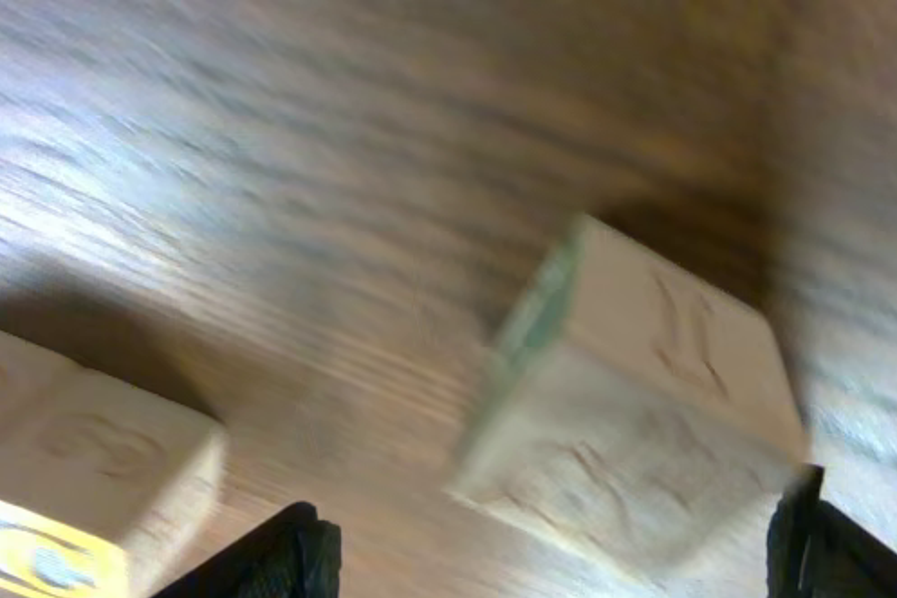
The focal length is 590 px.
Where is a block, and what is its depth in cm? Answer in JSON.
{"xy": [638, 436], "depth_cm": 6.4}
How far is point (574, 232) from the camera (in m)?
0.082
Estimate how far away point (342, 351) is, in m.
0.102
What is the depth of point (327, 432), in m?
0.114
